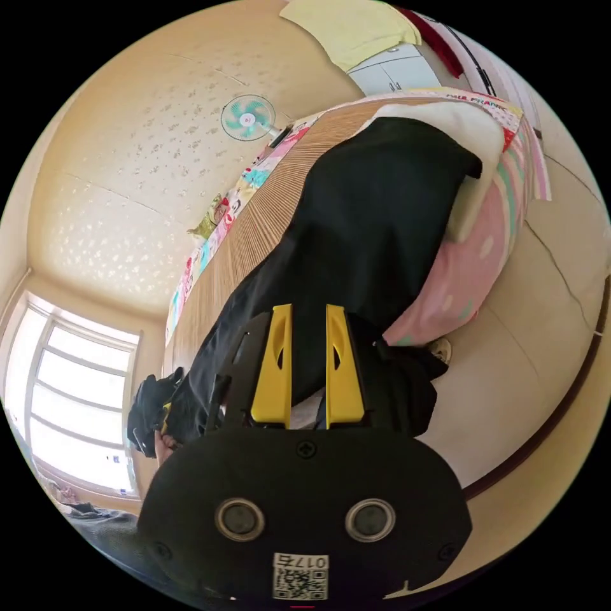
- What distance separates the point at (181, 337) from the camera? A rough figure will do. Don't use digits.
- One thousand one millimetres.
- How far is the point at (214, 238) from where the picture was taken? A rough figure will do. Don't use digits.
- One thousand two hundred one millimetres.
- How far does the camera sit from the point at (261, 193)? A rough figure will do. Don't use digits.
- Seven hundred fifty-eight millimetres.
- Roughly how far is the point at (261, 193) from the point at (186, 235) in the actual scene? A rough figure will do. Don't use digits.
- One thousand two hundred thirty-one millimetres.
- Estimate the camera's range to the point at (238, 443). A rough figure will do. Don't use digits.
- Forty-five millimetres.
